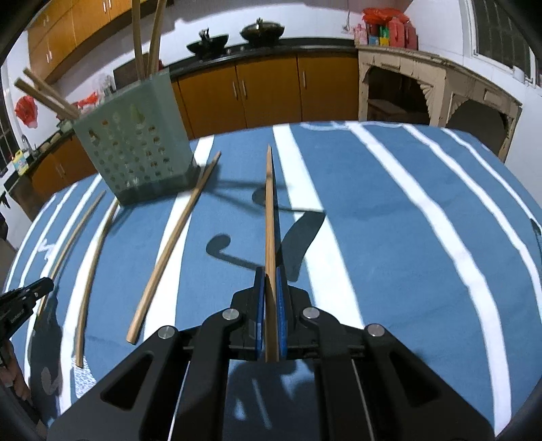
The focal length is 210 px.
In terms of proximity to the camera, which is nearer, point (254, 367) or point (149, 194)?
point (254, 367)

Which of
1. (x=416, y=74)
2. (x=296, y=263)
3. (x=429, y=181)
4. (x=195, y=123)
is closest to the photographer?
(x=296, y=263)

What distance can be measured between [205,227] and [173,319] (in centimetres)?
9.2

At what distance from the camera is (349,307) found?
0.13 m

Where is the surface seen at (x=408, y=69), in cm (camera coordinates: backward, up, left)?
(-54.9, 62.6, -57.3)

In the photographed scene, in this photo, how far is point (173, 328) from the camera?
6.6 centimetres

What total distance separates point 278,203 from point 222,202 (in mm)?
59

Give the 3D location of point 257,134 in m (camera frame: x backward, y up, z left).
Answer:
(-0.325, 0.140, 0.022)

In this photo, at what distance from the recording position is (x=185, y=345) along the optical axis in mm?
66

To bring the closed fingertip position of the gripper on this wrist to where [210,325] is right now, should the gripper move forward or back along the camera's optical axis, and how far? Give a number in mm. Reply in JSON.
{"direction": "back", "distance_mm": 58}

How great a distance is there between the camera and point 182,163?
0.725 feet

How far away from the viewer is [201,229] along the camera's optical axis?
193 millimetres

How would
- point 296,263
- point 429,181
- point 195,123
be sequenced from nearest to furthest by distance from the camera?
point 296,263 < point 429,181 < point 195,123

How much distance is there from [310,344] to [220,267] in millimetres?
110

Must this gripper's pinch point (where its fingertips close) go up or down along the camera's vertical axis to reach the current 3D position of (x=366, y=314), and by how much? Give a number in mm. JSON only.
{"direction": "down", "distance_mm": 27}

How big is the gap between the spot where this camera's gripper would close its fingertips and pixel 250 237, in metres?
0.06

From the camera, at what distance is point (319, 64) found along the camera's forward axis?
101.0cm

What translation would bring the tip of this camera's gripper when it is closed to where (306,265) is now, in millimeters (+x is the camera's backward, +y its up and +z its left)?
(-24, 2, -26)

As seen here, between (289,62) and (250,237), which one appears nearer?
(250,237)

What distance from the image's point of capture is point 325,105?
4.011 ft

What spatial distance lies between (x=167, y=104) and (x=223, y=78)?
1161 millimetres

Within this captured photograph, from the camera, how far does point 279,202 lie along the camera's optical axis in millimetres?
205

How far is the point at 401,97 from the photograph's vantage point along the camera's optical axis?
1108 millimetres

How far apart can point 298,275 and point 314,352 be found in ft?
0.27

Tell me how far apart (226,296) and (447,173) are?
1.043 feet

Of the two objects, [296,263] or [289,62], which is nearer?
[296,263]

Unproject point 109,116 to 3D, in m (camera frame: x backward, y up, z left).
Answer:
(-0.151, 0.109, 0.171)
